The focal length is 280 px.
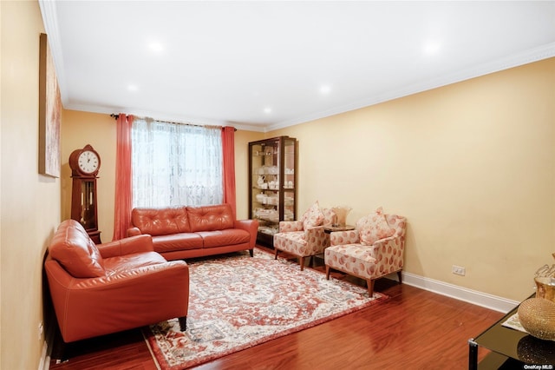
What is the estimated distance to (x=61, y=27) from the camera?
235cm

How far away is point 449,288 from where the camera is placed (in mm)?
3389

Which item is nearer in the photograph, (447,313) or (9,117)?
(9,117)

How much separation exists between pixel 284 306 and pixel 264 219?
3.18 metres

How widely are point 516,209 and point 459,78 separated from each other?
157cm

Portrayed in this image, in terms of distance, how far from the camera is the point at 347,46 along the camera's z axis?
8.72 feet

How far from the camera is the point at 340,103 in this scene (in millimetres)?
4625

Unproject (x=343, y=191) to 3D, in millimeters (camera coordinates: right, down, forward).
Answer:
(1104, 108, 4734)

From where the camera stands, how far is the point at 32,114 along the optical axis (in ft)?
5.48

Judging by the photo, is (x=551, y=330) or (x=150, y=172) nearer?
(x=551, y=330)

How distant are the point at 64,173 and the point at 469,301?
19.2ft

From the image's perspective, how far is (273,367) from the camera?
2.08m

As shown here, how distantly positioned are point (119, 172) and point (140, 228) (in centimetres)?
107

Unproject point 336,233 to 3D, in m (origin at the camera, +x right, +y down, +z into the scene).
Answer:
(0.84, 0.68, 4.01)

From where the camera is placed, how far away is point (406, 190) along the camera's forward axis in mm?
3844

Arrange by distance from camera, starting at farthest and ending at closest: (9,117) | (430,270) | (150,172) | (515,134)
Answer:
1. (150,172)
2. (430,270)
3. (515,134)
4. (9,117)

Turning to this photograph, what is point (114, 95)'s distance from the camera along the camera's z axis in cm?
416

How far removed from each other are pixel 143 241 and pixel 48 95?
2.07 meters

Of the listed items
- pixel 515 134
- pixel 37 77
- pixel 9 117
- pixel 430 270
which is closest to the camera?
pixel 9 117

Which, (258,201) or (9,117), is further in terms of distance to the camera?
(258,201)

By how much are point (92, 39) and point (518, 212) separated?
439cm

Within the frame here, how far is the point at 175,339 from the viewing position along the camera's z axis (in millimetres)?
2412

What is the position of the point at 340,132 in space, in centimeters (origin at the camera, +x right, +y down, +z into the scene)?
(106, -89, 481)
